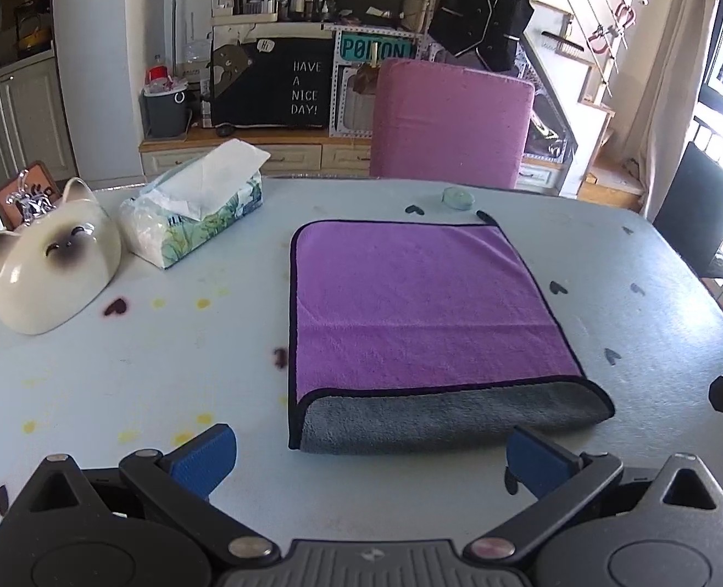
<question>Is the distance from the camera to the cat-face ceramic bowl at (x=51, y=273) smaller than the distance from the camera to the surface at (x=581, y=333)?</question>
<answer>yes</answer>
